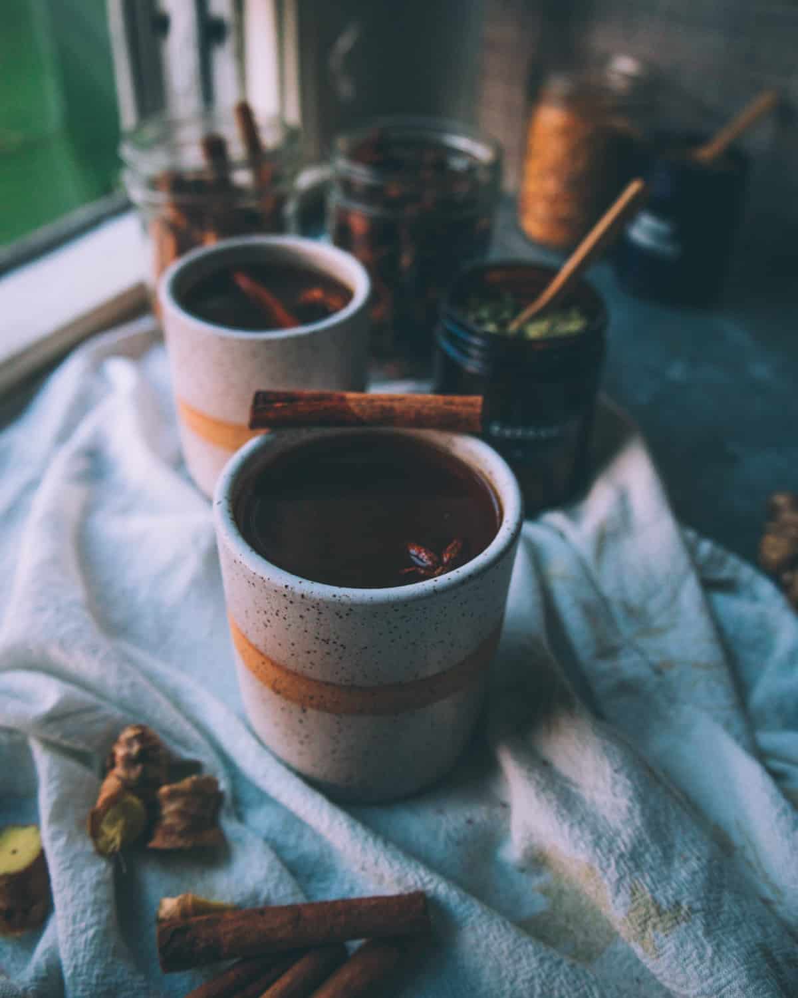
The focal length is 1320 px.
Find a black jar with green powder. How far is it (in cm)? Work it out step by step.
Position in the image: (527, 373)
Edges: (491, 263), (566, 501)
Span in pixels = sqrt((566 - 491)^2 + (501 - 263)^2) = 250 px
Physical span ≈ 9.5 cm
Distance = focal length * physical span / span in pixels = 1320 * 9.5 / 250 = 50.2 cm
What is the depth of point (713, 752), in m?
0.43
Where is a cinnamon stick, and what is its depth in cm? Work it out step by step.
Position in the image: (288, 929)
Edges: (159, 945), (426, 909)
Span in pixels = sqrt((426 - 159)^2 + (945 - 909)^2) = 269 px
Physical span ≈ 7.9 cm
Distance = focal length * physical span / span in pixels = 1320 * 7.9 / 269 = 38.8 cm
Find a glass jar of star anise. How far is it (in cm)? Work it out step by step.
Position in the image: (411, 219)
Edges: (399, 367), (421, 118)
Span in pixels = sqrt((421 - 399)^2 + (367 - 118)^2) = 250 px
Physical span ≈ 10.7 cm
Distance = focal length * physical span / span in pixels = 1320 * 10.7 / 250 = 56.5 cm
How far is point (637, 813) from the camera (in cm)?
40.3
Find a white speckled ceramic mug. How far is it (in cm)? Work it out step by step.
Position in the image: (363, 642)
Edges: (339, 429), (381, 798)
Span in pixels = sqrt((381 - 339)^2 + (798 - 429)^2) = 371 px
Physical span ≈ 11.0 cm
Distance = focal length * physical span / span in pixels = 1320 * 11.0 / 371 = 39.1 cm
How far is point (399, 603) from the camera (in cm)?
36.8
